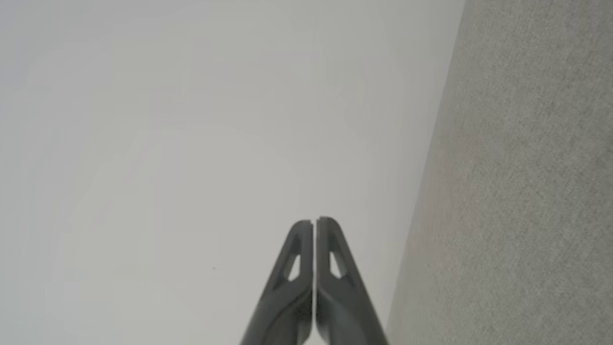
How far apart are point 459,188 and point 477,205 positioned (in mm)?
37

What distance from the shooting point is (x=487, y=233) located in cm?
26.2

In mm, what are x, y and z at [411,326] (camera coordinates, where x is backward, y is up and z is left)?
(-436, -177, -121)

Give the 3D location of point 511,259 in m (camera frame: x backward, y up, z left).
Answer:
(-0.232, -0.054, -0.126)

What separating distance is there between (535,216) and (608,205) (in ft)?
0.16

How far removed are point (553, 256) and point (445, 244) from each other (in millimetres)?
147

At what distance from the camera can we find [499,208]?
0.25 m

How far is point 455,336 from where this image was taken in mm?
308

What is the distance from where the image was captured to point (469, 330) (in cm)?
28.3

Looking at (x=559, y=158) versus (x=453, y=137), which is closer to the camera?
(x=559, y=158)

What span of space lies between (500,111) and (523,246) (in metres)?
0.09

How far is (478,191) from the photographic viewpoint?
0.28 meters

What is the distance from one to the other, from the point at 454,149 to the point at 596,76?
0.552 ft

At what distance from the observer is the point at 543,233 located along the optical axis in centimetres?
20.3

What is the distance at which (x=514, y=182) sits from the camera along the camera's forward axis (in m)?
0.23

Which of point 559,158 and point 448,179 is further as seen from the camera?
point 448,179

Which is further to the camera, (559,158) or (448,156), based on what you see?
(448,156)

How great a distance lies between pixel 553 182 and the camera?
195mm

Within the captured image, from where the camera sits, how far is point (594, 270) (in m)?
0.17

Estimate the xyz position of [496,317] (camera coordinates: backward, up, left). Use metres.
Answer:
(-0.246, -0.095, -0.125)
